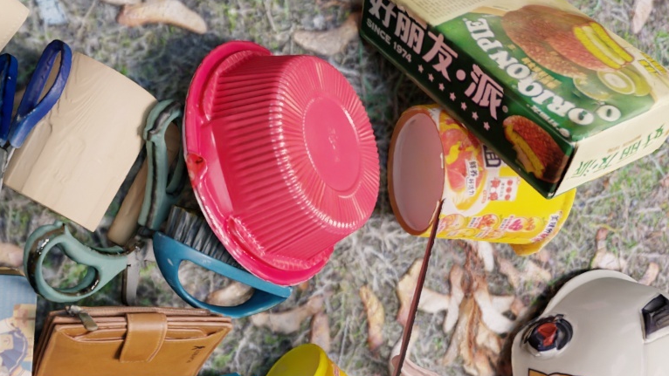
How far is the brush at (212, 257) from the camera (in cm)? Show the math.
Edge pixels: (171, 208), (285, 301)
Physical size across the view ~ 11.5 cm
Apparent size = sqrt((285 - 171)**2 + (301 - 208)**2) = 147 px
Focal length ~ 800 px
Depth = focal length * physical size / apparent size = 800 * 11.5 / 147 = 62.6 cm
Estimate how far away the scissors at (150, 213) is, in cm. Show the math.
Edge pixels: (180, 112), (25, 274)
Physical size across the view ~ 16.0 cm
Apparent size = sqrt((180 - 25)**2 + (274 - 112)**2) = 224 px
Depth = focal length * physical size / apparent size = 800 * 16.0 / 224 = 57.1 cm
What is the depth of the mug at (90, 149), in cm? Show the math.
Edge pixels: (128, 77), (54, 213)
Physical size across the view ~ 11.4 cm
Apparent size = sqrt((128 - 54)**2 + (213 - 77)**2) = 155 px
Depth = focal length * physical size / apparent size = 800 * 11.4 / 155 = 58.8 cm
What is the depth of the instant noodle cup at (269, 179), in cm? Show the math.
Edge pixels: (280, 55), (280, 285)
Physical size across the view ~ 17.4 cm
Apparent size = 285 - 55 = 230 px
Depth = focal length * physical size / apparent size = 800 * 17.4 / 230 = 60.5 cm
